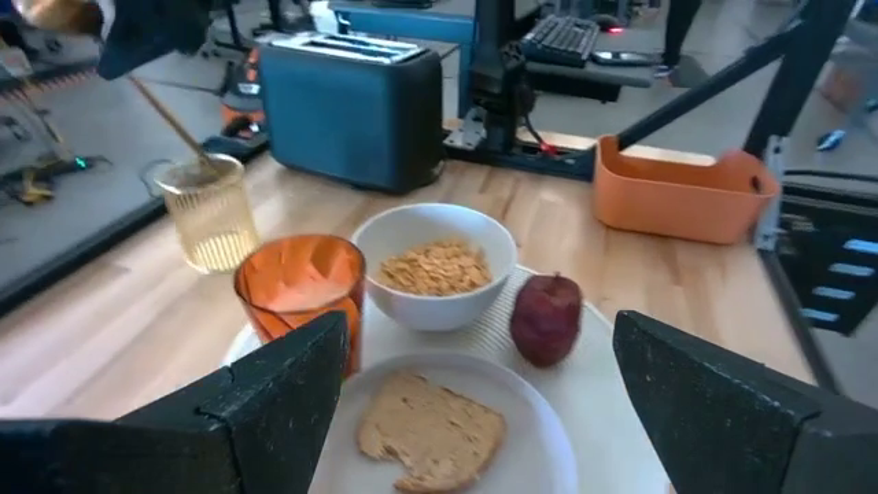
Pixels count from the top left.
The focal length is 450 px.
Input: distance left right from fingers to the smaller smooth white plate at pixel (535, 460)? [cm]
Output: Probably 5.4 centimeters right.
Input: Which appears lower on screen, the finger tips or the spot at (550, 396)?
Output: In the picture, the spot at (550, 396) appears lower than the finger tips.
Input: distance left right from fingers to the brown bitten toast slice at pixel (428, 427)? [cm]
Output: Probably 2.1 centimeters left.
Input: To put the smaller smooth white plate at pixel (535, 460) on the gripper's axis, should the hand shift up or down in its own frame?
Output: You'd move down.
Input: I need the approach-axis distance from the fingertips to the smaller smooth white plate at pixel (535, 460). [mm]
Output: That'd be 145 millimeters.
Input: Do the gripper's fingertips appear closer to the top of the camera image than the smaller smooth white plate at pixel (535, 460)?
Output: Yes.
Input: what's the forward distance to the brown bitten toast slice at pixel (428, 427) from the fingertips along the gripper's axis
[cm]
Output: That'd be 16.3 centimeters.
